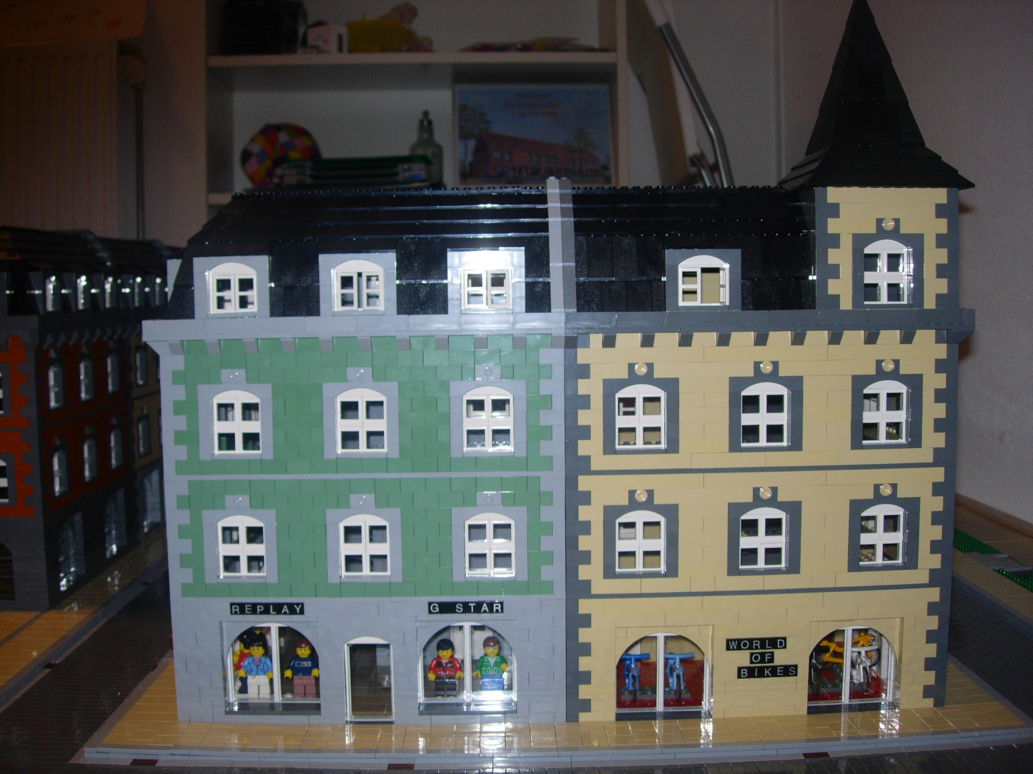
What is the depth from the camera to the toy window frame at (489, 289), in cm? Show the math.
Edges: (461, 290), (511, 290)
True size across the view ≈ 3.1 cm
Apparent size = 511 - 461 = 50 px
Focal length ≈ 1130 px
Distance from the camera = focal length · true size / apparent size = 1130 · 3.1 / 50 = 70.1 cm
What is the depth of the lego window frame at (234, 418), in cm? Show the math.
Edges: (237, 390), (237, 454)
True size across the view ≈ 4.1 cm
Apparent size = 454 - 390 = 64 px
Distance from the camera = focal length · true size / apparent size = 1130 · 4.1 / 64 = 72.4 cm
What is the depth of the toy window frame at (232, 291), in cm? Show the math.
Edges: (232, 262), (232, 313)
True size across the view ≈ 3.2 cm
Apparent size = 313 - 262 = 51 px
Distance from the camera = focal length · true size / apparent size = 1130 · 3.2 / 51 = 70.9 cm
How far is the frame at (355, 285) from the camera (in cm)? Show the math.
Edges: (358, 259), (358, 310)
True size across the view ≈ 3.2 cm
Apparent size = 310 - 259 = 51 px
Distance from the camera = focal length · true size / apparent size = 1130 · 3.2 / 51 = 70.9 cm
